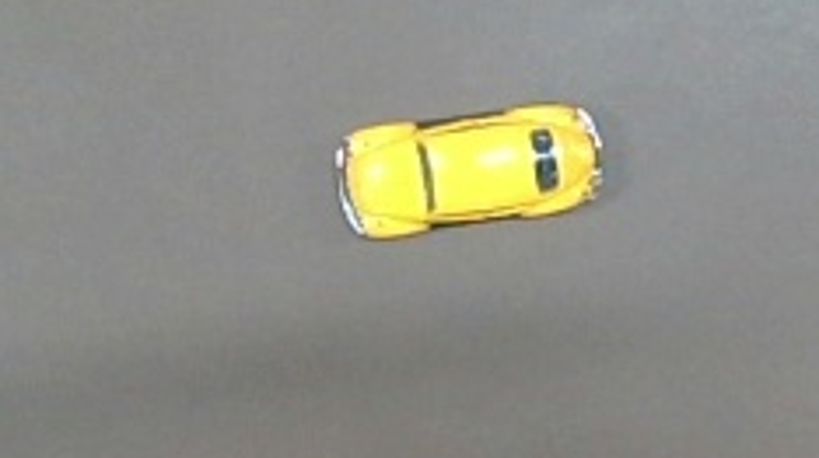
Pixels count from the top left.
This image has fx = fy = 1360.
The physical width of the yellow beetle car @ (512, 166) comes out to 0.044 metres.
